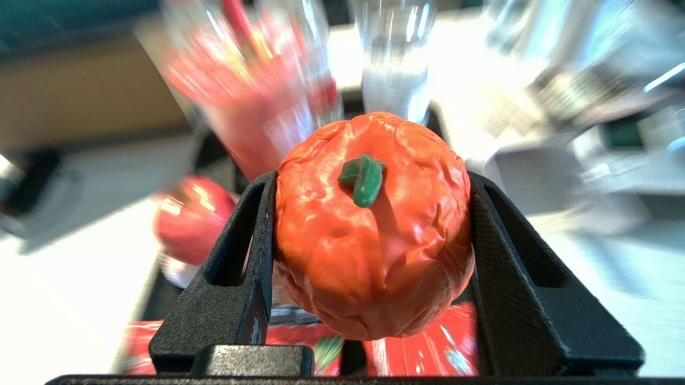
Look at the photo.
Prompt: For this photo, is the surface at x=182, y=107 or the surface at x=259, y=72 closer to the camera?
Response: surface at x=259, y=72

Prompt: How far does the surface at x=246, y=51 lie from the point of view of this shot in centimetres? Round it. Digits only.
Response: 25

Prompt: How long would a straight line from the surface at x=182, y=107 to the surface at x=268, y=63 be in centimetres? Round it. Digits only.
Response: 29

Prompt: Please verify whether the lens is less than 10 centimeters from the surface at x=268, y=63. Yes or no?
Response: No

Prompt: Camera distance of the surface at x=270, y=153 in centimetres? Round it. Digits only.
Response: 27

